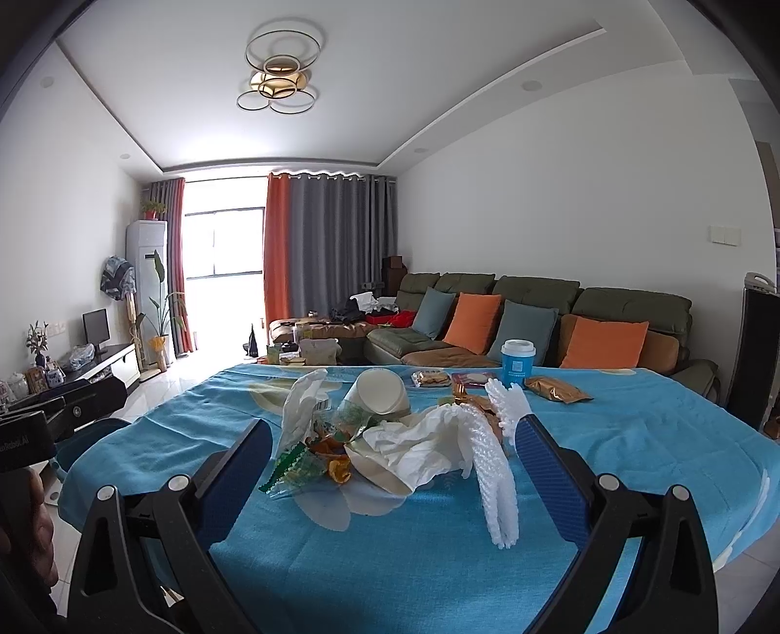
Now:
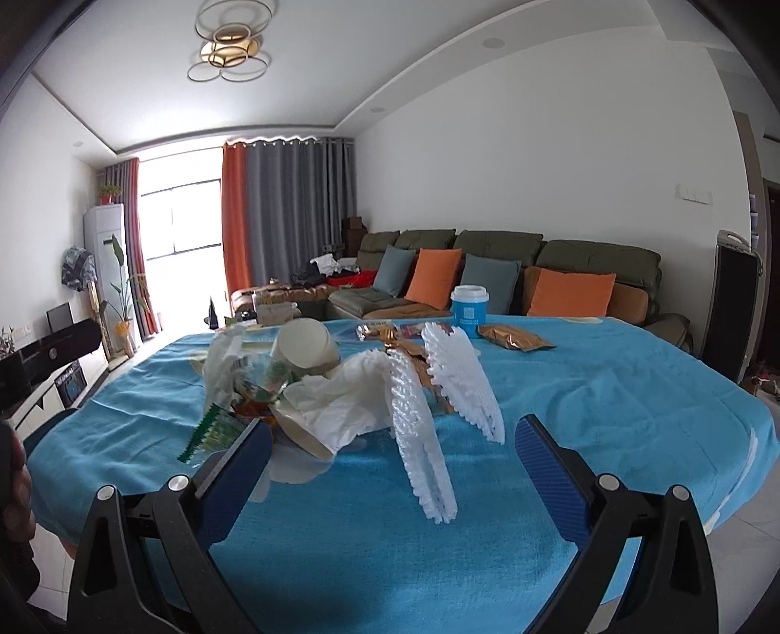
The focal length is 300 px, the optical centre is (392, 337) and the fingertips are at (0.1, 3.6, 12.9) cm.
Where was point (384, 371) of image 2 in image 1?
[460, 422]
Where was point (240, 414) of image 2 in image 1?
[316, 451]
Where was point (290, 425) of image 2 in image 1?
[365, 464]
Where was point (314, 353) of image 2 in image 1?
[391, 401]
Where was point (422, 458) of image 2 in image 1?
[496, 495]
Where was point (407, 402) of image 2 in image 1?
[490, 450]
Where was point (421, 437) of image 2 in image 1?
[500, 479]
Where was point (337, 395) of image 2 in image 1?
[417, 441]
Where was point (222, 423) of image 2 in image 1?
[304, 459]
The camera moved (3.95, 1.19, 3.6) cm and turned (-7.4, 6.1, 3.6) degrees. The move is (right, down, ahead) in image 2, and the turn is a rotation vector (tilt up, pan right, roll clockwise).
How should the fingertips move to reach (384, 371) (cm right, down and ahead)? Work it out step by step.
In image 1: (460, 422)
Lens distortion: too large to triangulate
Depth: about 20.4 cm
Right of the camera = (x - centre x) * depth / focal length = (384 - 392) * 20.4 / 300 = -0.5 cm
Down from the camera = (y - centre y) * depth / focal length = (371 - 337) * 20.4 / 300 = 2.3 cm
From the fingertips = (right, down, depth) - fingertips = (-0.5, 2.3, 20.4) - (0.1, 3.6, 12.9) = (-0.6, -1.3, 7.5) cm
Would the fingertips close on that exact spot? no
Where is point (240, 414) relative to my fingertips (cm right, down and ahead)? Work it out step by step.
In image 1: (316, 451)
Lens distortion: too large to triangulate
Depth: about 24.5 cm
Right of the camera: about -14.1 cm
Down from the camera: about 7.1 cm
From the fingertips = (right, down, depth) - fingertips = (-14.1, 7.1, 24.5) - (0.1, 3.6, 12.9) = (-14.2, 3.5, 11.6) cm
Would the fingertips close on that exact spot? no
